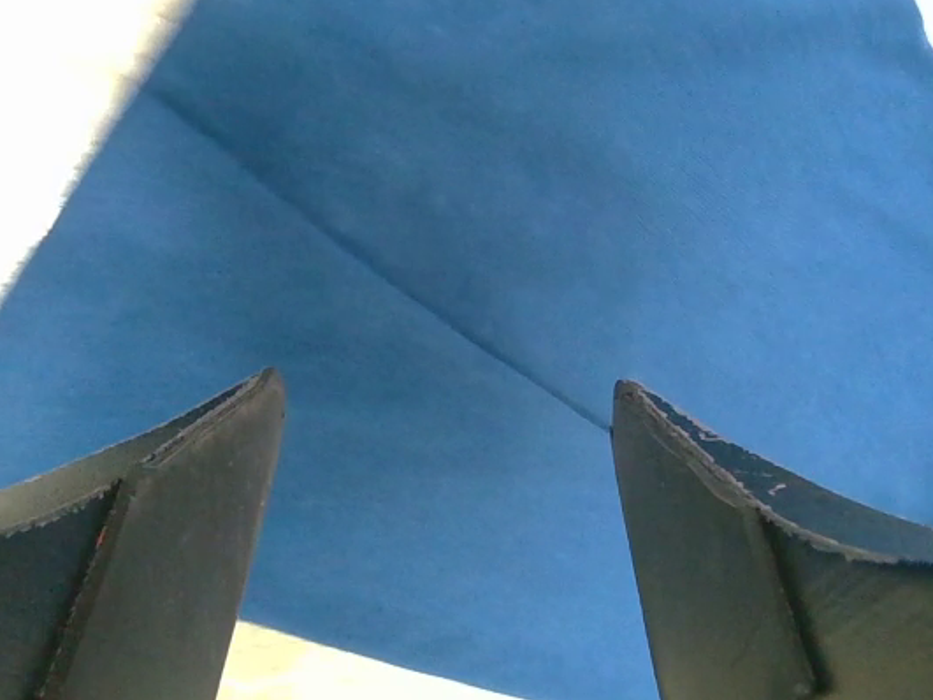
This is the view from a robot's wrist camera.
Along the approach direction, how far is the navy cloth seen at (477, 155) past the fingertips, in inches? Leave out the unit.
3.3
